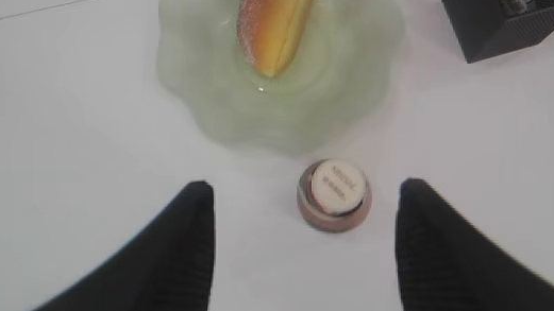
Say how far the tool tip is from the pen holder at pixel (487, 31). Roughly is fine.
Distance is 35 cm.
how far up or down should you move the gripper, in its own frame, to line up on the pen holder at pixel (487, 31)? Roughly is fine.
Move the gripper 4 cm down.
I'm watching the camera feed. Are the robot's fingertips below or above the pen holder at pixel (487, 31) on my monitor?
In the photo, the robot's fingertips are below the pen holder at pixel (487, 31).
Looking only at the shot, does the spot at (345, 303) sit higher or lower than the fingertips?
The spot at (345, 303) is lower in the shot.
